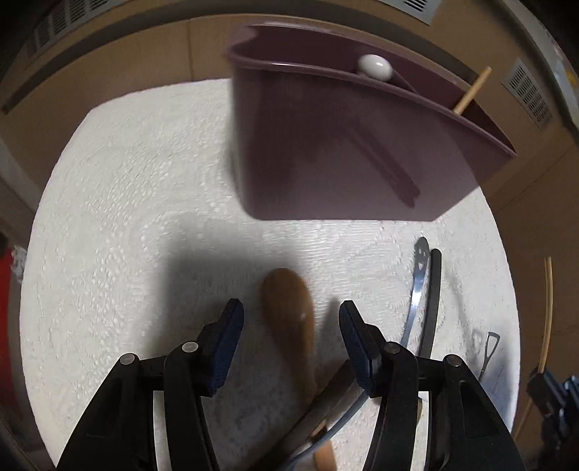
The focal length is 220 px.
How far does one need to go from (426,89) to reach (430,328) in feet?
0.599

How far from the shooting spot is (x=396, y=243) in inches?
6.24

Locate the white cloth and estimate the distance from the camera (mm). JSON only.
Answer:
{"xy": [119, 203], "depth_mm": 134}

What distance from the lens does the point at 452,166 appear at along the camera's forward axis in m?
0.099

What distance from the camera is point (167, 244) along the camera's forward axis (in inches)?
5.12

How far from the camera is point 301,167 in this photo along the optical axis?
0.101 metres

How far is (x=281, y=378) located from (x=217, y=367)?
6.0 centimetres

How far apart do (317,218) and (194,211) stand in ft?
0.279

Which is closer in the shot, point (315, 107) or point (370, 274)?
point (315, 107)

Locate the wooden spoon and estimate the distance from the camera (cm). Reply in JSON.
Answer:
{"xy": [290, 315], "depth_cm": 12.0}

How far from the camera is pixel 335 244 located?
0.149m

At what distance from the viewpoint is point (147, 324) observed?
10.9 cm

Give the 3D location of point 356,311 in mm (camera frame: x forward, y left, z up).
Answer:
(103, -33, -33)

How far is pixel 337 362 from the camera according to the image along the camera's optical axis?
0.119 m

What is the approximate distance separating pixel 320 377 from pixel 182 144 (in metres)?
0.205

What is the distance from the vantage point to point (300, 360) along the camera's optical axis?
0.114m

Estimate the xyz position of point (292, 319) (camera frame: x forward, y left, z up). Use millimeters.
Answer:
(120, -1, -42)

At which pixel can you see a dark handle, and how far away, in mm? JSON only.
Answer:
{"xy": [318, 402], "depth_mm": 106}
